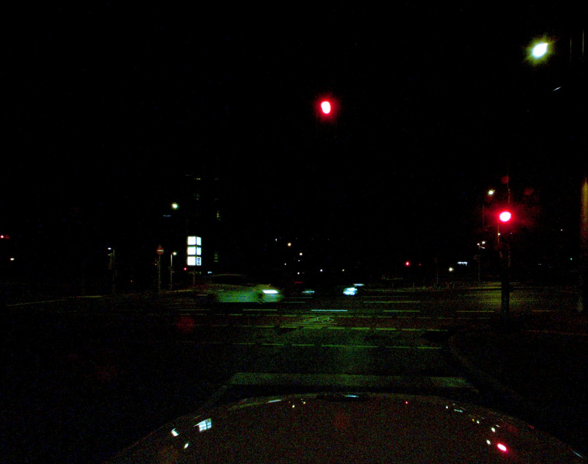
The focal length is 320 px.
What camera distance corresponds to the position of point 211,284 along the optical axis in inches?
640

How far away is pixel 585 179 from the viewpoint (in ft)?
33.9

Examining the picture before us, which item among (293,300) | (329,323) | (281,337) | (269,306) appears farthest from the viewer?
(293,300)

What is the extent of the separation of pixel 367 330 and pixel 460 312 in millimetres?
5559

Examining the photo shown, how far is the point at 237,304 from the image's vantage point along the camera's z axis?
16548 millimetres

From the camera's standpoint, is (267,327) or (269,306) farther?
(269,306)

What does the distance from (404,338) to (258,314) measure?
21.5ft

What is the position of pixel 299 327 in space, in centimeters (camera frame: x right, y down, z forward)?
(17, 268, 895)

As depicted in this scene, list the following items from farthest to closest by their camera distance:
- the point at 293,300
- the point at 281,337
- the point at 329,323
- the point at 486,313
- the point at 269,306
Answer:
1. the point at 293,300
2. the point at 269,306
3. the point at 486,313
4. the point at 329,323
5. the point at 281,337

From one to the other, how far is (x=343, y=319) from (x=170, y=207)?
59.9m

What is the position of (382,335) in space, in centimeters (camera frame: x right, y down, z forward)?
(217, 252, 751)

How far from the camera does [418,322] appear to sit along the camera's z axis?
948 cm

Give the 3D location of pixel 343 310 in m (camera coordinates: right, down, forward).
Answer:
(2.02, 3.21, 12.88)

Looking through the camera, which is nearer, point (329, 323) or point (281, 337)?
point (281, 337)

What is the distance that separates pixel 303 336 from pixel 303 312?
4.84m

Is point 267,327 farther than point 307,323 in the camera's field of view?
No

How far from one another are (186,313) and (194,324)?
11.8ft

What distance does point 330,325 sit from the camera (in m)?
9.16

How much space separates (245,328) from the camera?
9.10 m

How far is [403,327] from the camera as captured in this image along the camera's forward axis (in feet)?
28.3

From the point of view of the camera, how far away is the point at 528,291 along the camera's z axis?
1878 centimetres

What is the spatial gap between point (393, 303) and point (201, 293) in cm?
949

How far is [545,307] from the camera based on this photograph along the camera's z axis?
40.1ft
